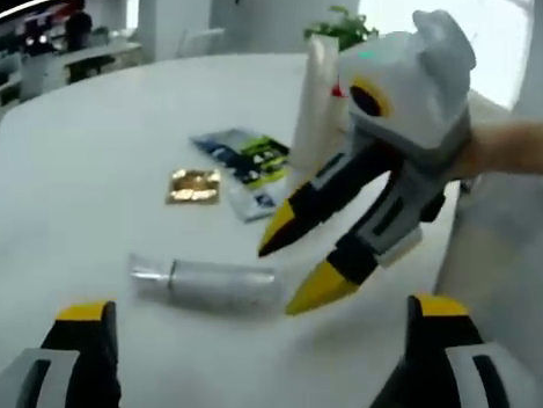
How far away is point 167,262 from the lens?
20.0 cm

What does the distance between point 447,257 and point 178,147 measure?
0.419 meters

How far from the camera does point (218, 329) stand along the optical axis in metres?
0.173

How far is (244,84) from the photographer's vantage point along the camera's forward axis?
681 mm

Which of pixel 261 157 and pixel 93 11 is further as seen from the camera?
pixel 93 11

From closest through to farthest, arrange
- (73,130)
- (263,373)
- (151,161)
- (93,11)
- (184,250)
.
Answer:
(263,373), (184,250), (151,161), (73,130), (93,11)

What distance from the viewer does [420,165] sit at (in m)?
0.127

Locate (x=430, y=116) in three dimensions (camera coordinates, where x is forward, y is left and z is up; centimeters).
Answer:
(9.8, -7.9, 4.2)

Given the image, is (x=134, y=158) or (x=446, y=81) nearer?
(x=446, y=81)

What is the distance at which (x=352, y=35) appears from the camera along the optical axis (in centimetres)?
81.7

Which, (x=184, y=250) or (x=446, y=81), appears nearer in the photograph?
(x=446, y=81)

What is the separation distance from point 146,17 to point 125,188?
2958mm

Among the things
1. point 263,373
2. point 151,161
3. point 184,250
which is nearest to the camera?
point 263,373

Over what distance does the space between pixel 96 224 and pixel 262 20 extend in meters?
3.291

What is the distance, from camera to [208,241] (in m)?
0.237

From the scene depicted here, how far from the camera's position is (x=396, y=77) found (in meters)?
0.096

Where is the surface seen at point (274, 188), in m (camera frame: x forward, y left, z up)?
(0.311, -0.004, 0.020)

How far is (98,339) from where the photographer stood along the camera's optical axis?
63 millimetres

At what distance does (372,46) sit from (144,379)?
0.263 metres

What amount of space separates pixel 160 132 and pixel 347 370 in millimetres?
433

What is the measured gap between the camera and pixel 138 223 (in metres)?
0.238

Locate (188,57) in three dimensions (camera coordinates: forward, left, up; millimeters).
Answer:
(1067, 430, 758)

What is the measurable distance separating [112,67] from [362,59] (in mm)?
3521
